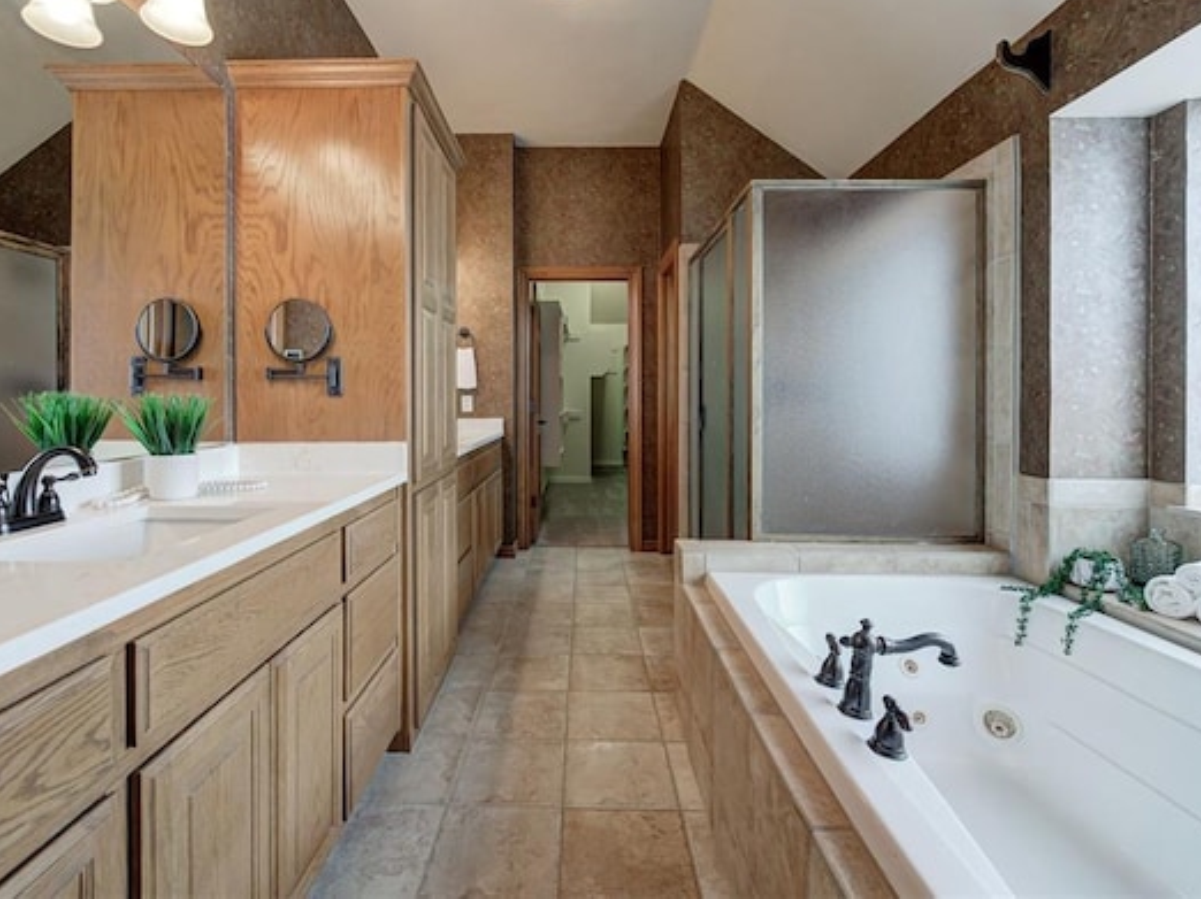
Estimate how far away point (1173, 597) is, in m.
1.374
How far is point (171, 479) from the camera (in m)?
1.426
